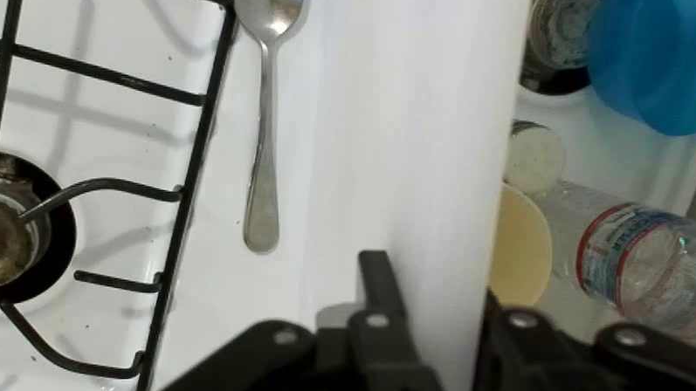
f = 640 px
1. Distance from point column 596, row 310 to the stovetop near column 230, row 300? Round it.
roughly 11 inches
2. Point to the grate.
column 7, row 49
